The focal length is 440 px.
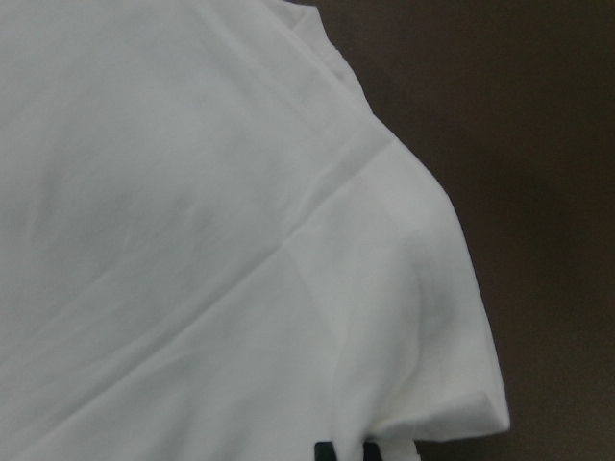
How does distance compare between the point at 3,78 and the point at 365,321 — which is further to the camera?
the point at 3,78

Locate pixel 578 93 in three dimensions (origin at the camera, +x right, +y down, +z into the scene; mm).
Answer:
(120, -60, 196)

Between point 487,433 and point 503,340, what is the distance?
0.040m

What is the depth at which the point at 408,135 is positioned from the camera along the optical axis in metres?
0.197

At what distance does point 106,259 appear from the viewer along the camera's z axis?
0.195m

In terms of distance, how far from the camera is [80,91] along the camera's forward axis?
19.9cm

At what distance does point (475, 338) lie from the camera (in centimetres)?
16.5

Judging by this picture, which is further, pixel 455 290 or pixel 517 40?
pixel 517 40

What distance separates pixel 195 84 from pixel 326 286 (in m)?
0.107

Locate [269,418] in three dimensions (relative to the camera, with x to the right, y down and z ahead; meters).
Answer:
(-0.015, 0.075, 0.175)

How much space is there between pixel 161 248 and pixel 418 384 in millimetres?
119

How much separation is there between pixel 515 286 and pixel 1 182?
0.231 metres

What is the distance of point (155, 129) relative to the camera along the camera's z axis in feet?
0.644

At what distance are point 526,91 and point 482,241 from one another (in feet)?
0.229

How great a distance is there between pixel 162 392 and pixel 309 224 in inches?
3.68

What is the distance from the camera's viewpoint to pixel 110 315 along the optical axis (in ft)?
0.629

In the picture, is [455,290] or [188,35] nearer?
[455,290]

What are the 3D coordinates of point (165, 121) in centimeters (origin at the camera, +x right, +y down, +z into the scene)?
(-6.3, -4.8, 19.6)

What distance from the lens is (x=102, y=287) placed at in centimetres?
19.4

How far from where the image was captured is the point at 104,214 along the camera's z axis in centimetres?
19.5

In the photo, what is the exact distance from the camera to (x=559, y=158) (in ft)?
0.639
